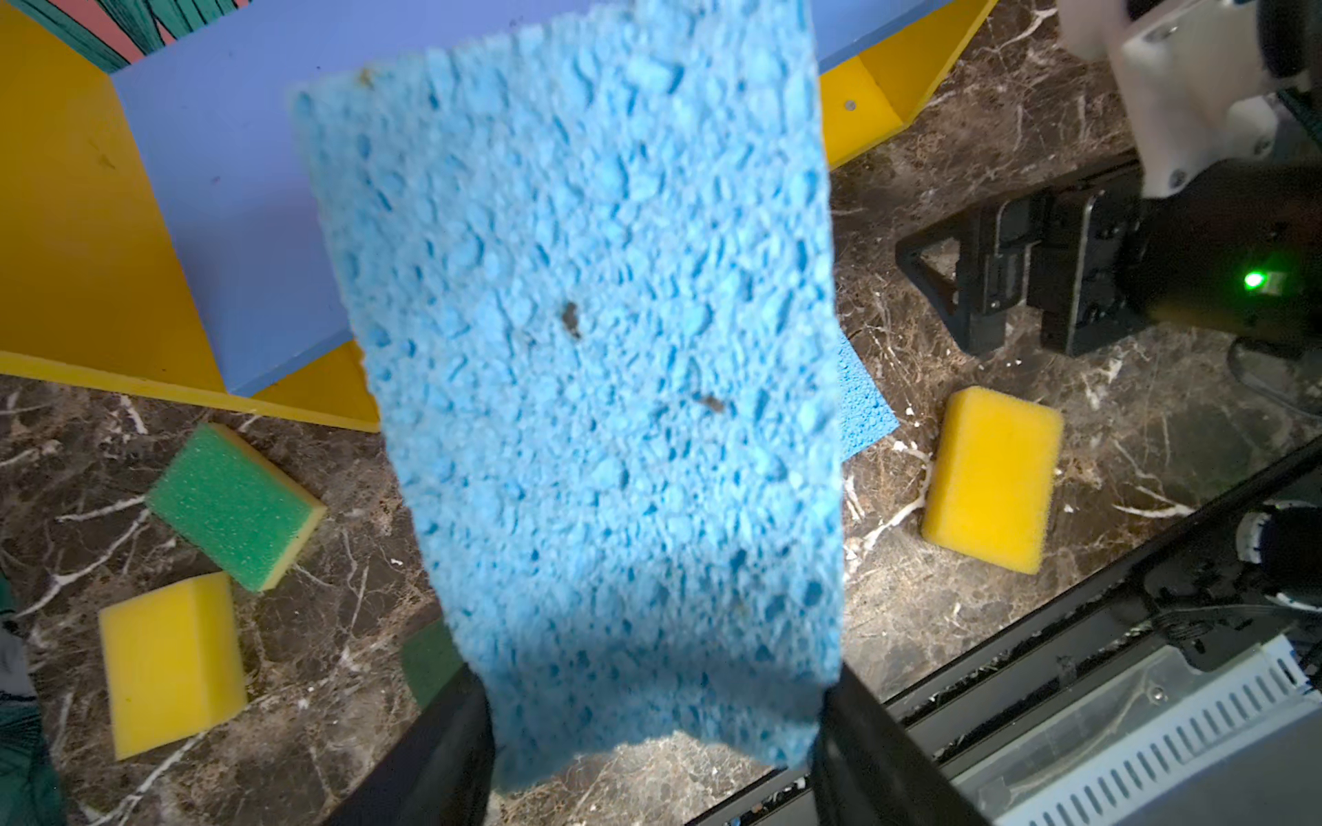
Seen from the camera, does reaching the green sponge at pixel 222,494 from its left put the hand between the yellow sponge at pixel 989,497 and the green sponge at pixel 222,494?
Answer:
No.
If the light-blue sponge at pixel 571,179 were stacked directly on top of the yellow sponge at pixel 989,497, which way would the light-blue sponge at pixel 571,179 have to shift sideways in the image: left or right?
Answer:
Right.
Were the photo printed and hung upside down on a wall, which of the yellow sponge at pixel 989,497 or the light-blue sponge at pixel 571,179 would be seen nearer the ceiling?
Answer:
The yellow sponge.
Sweeping the green sponge at pixel 222,494 closer to the light-blue sponge at pixel 571,179: fingers go on which side of the green sponge at pixel 222,494, left or right, in the camera view?
Answer:
Left.
Going from the top of the image toward the bottom, which do you get to later: the yellow sponge at pixel 989,497 or the light-blue sponge at pixel 571,179?
Answer:
The yellow sponge.
